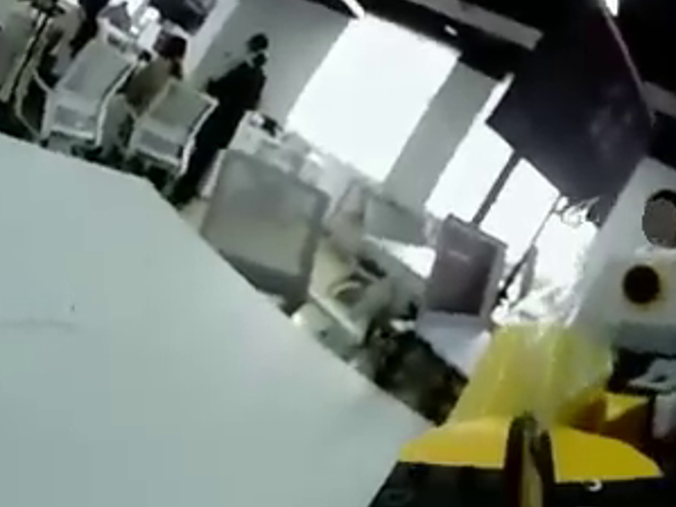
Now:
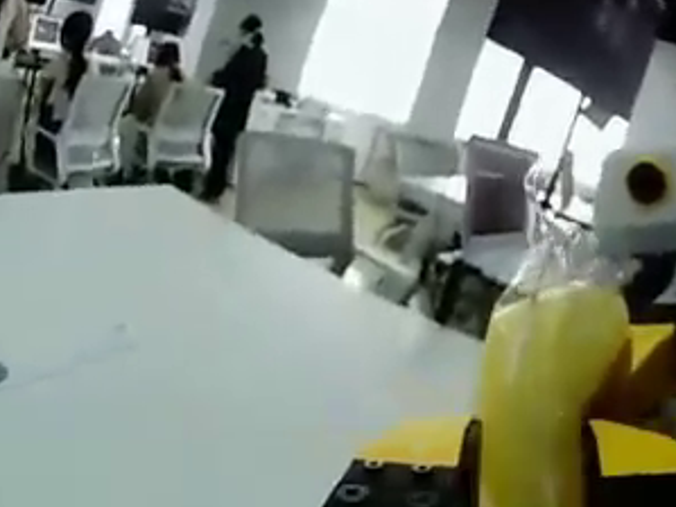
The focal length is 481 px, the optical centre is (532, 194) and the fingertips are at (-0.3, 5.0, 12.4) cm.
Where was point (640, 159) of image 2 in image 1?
[639, 262]
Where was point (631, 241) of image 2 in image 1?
[617, 335]
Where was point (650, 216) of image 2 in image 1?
[639, 315]
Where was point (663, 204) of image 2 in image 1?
[654, 307]
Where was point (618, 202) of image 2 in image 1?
[610, 298]
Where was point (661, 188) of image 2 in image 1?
[654, 292]
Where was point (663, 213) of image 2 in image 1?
[652, 315]
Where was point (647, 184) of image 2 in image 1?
[642, 286]
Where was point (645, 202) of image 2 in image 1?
[637, 302]
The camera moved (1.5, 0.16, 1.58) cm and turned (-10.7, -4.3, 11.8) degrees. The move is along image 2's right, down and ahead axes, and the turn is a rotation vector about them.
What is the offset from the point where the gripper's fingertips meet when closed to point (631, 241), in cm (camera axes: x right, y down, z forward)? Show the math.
Same point in image 1: (617, 335)
Lens distortion: too large to triangulate
Depth by eye ~ 27.5 cm
Right of the camera = (x - centre x) * depth / focal length = (631 - 532) * 27.5 / 481 = 5.7 cm
Down from the camera = (y - centre y) * depth / focal length = (241 - 194) * 27.5 / 481 = 2.7 cm
Offset = (right, down, depth) - fingertips = (5.7, 2.7, 27.5) - (-0.3, 5.0, 12.4) = (6.0, -2.3, 15.1) cm
Would the fingertips close on that exact spot? no
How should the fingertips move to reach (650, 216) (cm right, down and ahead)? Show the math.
Same point in image 1: (639, 315)
Lens distortion: too large to triangulate
Depth by eye ~ 27.0 cm
Right of the camera = (x - centre x) * depth / focal length = (650 - 532) * 27.0 / 481 = 6.6 cm
Down from the camera = (y - centre y) * depth / focal length = (216 - 194) * 27.0 / 481 = 1.2 cm
Offset = (right, down, depth) - fingertips = (6.6, 1.2, 27.0) - (-0.3, 5.0, 12.4) = (6.9, -3.8, 14.6) cm
Would the fingertips close on that exact spot? no
